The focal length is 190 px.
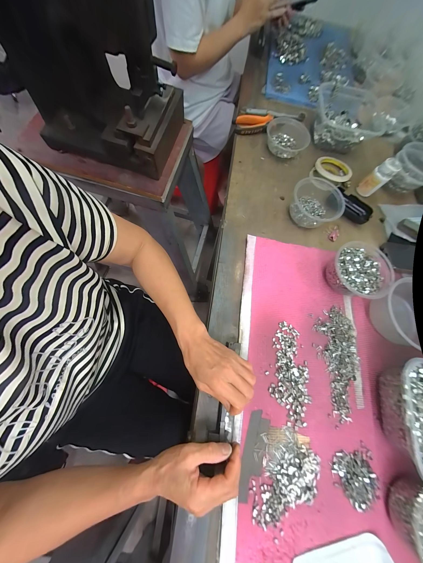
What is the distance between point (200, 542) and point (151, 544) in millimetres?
731

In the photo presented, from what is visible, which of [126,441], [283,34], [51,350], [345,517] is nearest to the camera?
[51,350]

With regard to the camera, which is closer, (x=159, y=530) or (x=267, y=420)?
(x=267, y=420)

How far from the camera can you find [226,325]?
36.7 cm

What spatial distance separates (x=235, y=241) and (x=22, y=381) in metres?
0.395

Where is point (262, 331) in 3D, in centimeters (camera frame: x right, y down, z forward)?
(10.0, 9.7, 36.4)

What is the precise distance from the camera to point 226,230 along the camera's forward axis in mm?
437

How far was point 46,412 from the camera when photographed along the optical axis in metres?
0.234

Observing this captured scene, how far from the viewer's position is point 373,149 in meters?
0.528

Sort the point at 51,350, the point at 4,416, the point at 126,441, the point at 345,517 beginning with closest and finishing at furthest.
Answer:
the point at 4,416 < the point at 51,350 < the point at 345,517 < the point at 126,441

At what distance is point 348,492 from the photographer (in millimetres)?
295

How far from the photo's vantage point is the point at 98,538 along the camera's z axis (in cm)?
38.2

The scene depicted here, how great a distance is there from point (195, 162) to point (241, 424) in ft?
2.612

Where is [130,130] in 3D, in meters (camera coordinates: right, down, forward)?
(-0.179, -0.333, 0.412)

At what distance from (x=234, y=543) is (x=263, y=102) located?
0.964 meters

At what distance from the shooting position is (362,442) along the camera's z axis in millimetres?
324

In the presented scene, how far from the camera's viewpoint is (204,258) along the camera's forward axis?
3.881 feet

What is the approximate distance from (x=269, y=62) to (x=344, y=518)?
1.096m

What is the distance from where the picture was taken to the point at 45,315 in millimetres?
200

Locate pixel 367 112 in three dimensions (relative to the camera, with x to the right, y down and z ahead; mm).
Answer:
(475, -515, 569)

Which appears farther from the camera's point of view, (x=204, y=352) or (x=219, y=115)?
(x=219, y=115)

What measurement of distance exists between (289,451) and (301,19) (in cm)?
126.2

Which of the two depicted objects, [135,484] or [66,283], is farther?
[135,484]
